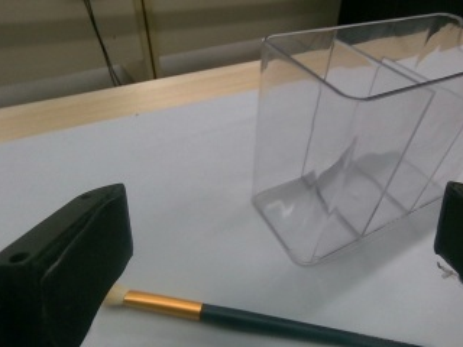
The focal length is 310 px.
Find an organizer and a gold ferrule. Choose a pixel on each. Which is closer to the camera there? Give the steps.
Organizer: pixel (382, 104), depth ≈ 10.5 cm
Gold ferrule: pixel (184, 308), depth ≈ 14.3 cm
Compare the depths: 10.5 < 14.3
Closer: organizer
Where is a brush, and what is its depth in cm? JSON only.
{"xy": [232, 318], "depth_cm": 14.2}
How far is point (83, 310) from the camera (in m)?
0.07
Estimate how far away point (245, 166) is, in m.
0.22
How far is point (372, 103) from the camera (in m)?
0.10
